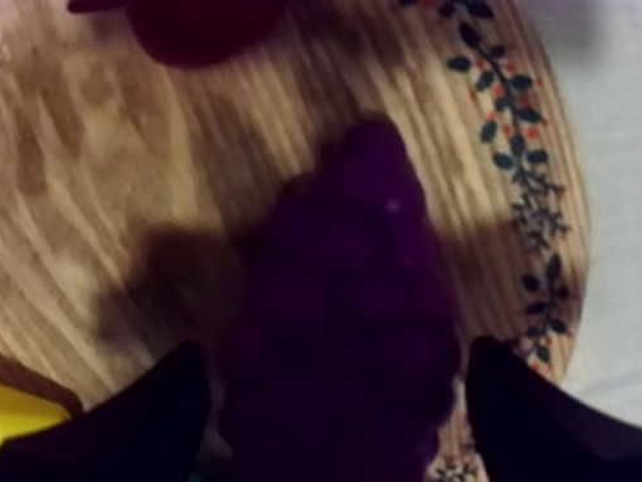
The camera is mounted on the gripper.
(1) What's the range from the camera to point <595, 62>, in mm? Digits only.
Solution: 110
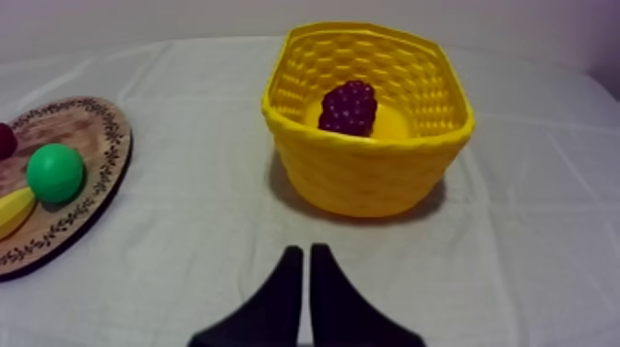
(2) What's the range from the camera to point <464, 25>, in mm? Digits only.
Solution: 575
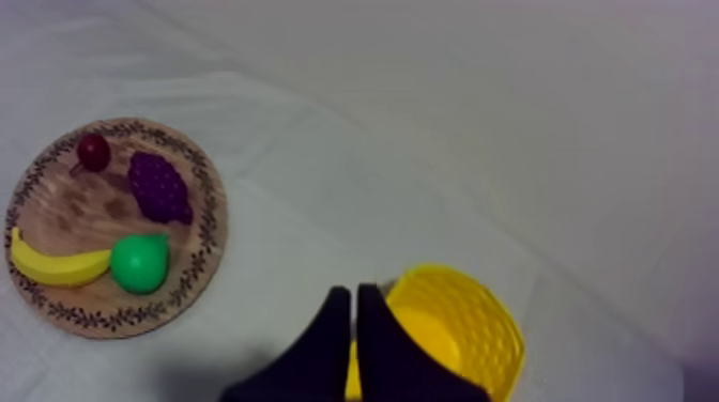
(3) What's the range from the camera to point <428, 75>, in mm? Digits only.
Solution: 571
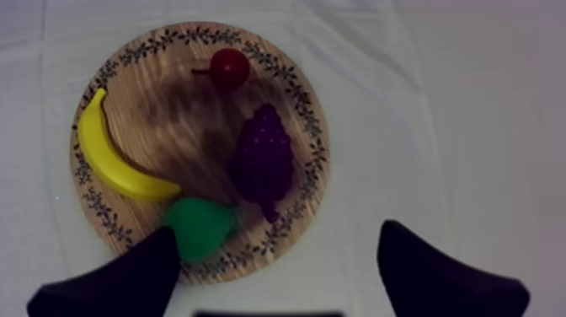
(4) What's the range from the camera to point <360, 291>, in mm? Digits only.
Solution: 373
